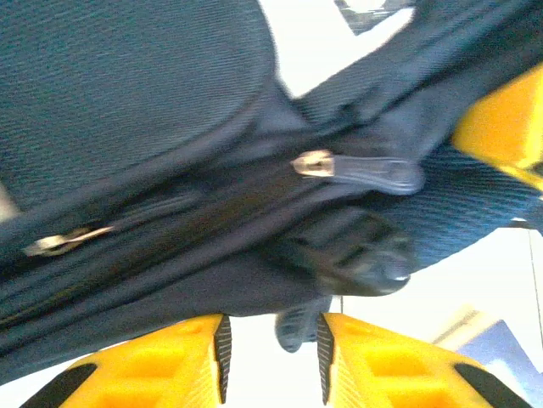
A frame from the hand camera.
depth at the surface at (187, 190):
0.10 m
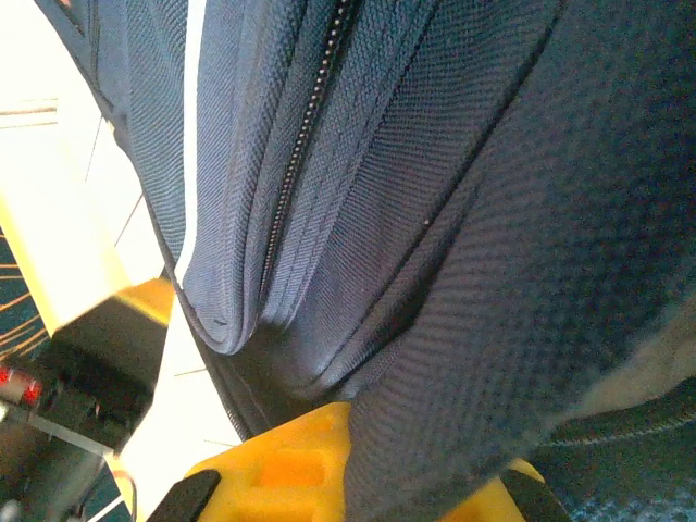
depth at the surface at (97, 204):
0.59 m
